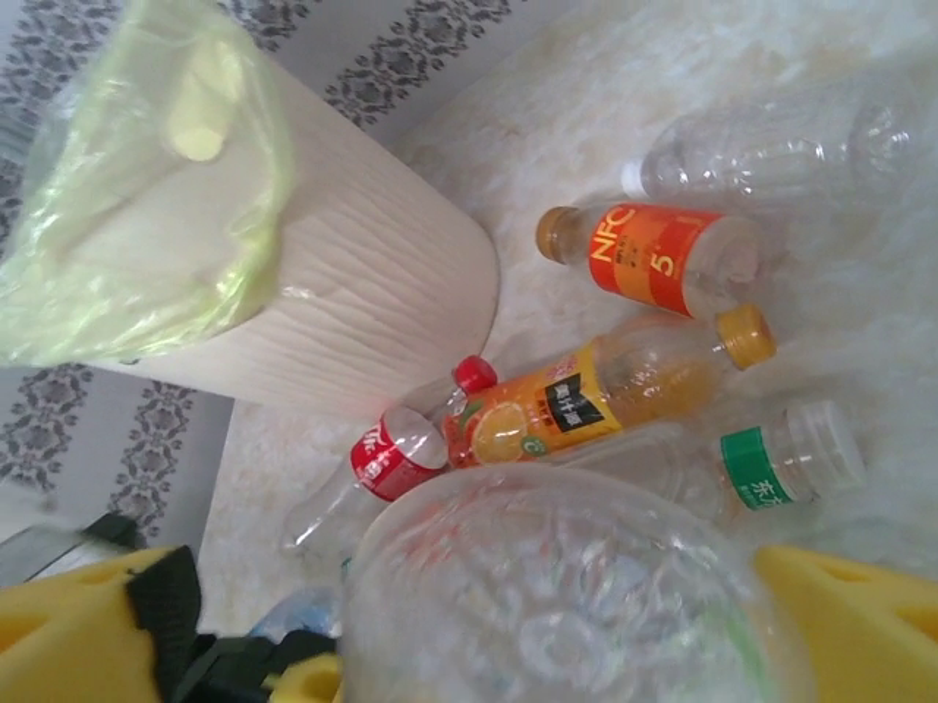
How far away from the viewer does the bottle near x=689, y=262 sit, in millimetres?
293
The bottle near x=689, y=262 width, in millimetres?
54
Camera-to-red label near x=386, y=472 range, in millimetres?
427
